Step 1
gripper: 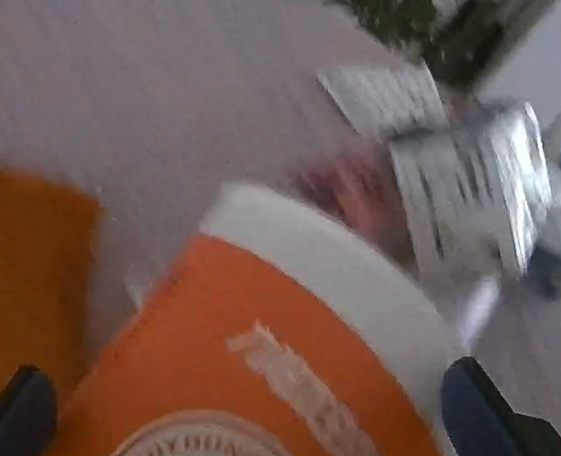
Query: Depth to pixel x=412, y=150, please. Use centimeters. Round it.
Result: It's 19 centimetres away.
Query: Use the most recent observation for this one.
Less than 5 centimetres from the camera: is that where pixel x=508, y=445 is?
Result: No
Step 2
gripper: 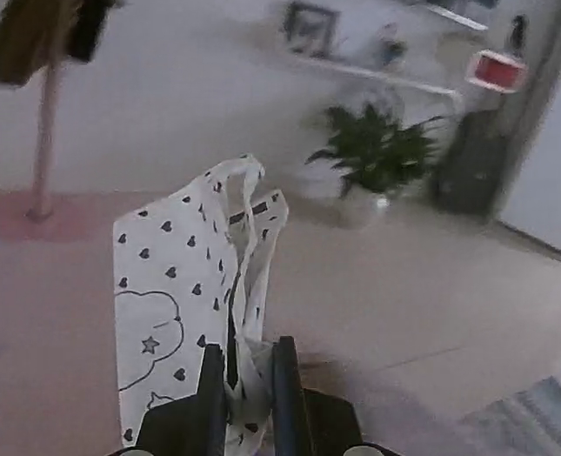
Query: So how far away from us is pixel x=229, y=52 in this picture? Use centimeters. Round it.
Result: The depth is 169 centimetres.
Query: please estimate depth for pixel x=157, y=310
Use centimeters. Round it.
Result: 15 centimetres.
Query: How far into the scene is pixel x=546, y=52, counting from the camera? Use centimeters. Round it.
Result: It's about 243 centimetres away.
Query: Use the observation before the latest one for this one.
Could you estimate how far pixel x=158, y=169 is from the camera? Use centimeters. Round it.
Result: Pixel x=158, y=169 sits about 23 centimetres away.
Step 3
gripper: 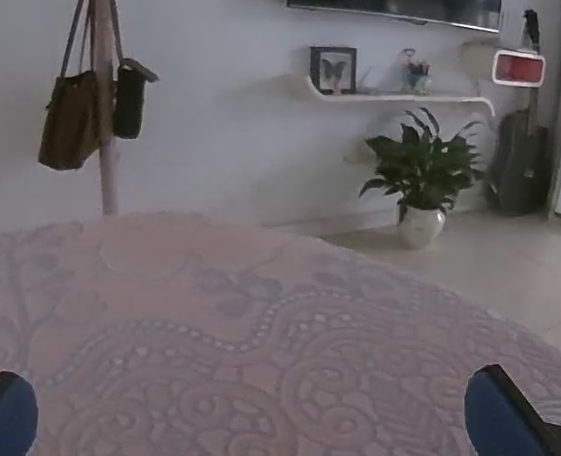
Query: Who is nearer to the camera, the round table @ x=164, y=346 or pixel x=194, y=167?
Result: Should be the round table @ x=164, y=346.
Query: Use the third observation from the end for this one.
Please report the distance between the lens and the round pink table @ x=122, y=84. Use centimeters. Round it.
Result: That's 26 centimetres.
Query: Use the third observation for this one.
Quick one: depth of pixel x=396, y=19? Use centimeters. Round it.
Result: Roughly 195 centimetres.
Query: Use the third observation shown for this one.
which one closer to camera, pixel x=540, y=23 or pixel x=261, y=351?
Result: That's pixel x=261, y=351.
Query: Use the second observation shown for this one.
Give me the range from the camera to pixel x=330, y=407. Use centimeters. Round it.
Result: Somewhere near 9 centimetres.
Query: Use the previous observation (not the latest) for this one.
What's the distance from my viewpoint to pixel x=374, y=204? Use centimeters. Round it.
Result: Roughly 206 centimetres.
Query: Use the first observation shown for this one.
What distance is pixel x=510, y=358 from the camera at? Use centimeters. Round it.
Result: Somewhere near 28 centimetres.
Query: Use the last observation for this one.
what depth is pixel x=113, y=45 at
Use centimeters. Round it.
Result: It's roughly 135 centimetres from the lens.
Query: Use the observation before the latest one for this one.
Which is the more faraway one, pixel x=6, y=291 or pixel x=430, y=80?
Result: It would be pixel x=430, y=80.
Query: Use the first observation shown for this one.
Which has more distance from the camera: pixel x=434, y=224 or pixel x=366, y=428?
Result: My answer is pixel x=434, y=224.
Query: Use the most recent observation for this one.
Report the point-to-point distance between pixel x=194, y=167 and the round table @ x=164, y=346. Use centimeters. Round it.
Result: It's about 158 centimetres.
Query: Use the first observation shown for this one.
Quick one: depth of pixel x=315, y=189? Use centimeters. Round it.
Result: Roughly 19 centimetres from the viewpoint.
